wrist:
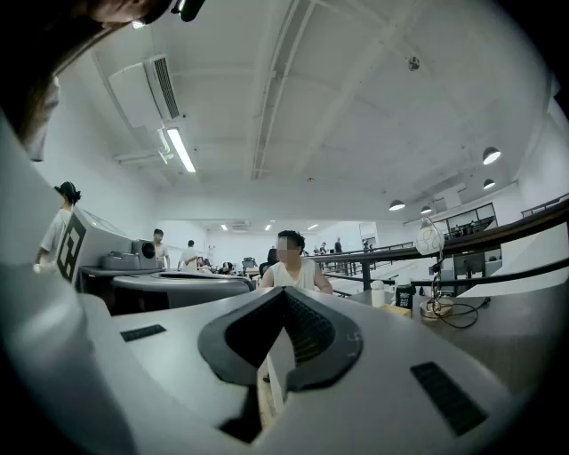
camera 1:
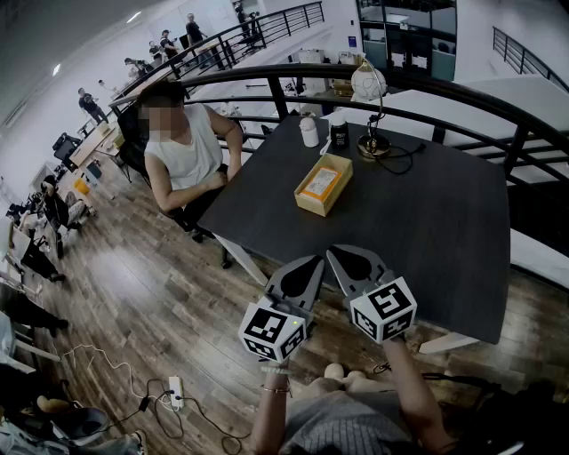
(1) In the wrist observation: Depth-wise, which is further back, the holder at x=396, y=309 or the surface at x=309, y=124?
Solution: the surface at x=309, y=124
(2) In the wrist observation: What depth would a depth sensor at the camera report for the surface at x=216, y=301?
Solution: roughly 0.08 metres
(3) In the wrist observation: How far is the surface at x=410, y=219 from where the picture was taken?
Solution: roughly 4.56 metres
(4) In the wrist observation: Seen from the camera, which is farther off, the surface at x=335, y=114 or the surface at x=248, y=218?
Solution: the surface at x=248, y=218
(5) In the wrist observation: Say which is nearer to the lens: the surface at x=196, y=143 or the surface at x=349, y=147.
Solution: the surface at x=196, y=143
